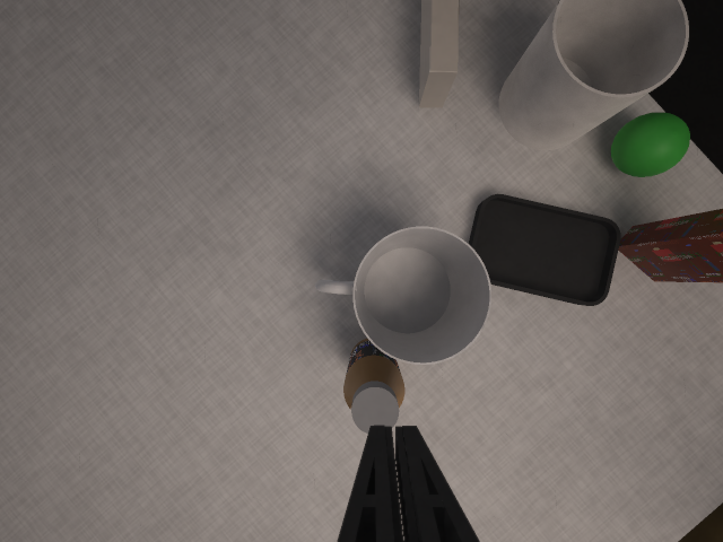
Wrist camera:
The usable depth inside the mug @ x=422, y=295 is 9.6 centimeters.
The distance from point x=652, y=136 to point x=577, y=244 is 10.7 centimeters.
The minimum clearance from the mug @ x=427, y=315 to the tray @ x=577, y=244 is 1.8 centimeters.
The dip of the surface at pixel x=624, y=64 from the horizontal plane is 90 deg.
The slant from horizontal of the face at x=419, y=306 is 0 deg.
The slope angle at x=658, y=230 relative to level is 90 deg.
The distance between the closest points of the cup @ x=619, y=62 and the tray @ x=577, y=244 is 5.6 centimeters.
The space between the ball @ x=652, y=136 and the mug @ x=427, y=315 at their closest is 18.4 centimeters.
